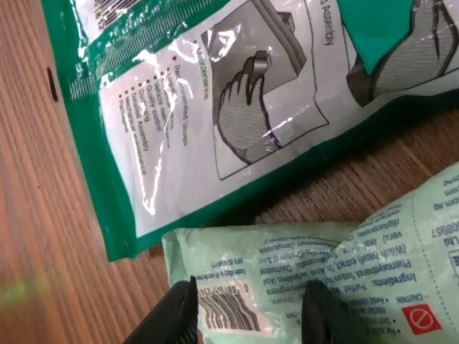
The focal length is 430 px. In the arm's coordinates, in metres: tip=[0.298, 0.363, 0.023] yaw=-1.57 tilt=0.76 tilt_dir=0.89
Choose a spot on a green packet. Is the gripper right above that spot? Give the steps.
Green packet: pixel (264, 26)
Going straight down, the gripper lands at: (288, 284)
Offset right in the image: about -0.013 m
Offset up in the image: about 0.069 m
Image right, in the arm's axes = (cos(yaw), sin(yaw)) = (cos(-1.57), sin(-1.57)) = (0.001, -1.000)
Image up, in the arm's axes = (-sin(yaw), cos(yaw)) = (1.000, 0.001)
Move = offset right * image right + offset up * image up = -0.013 * (0.001, -1.000) + 0.069 * (1.000, 0.001) = (0.069, 0.013) m
Target = tip + move = (0.298, 0.363) + (0.069, 0.013) = (0.367, 0.376) m
Length of the move = sqrt(0.069^2 + 0.013^2) = 0.070 m
Lined up (within 0.02 m)? 0.070 >= 0.02, so no
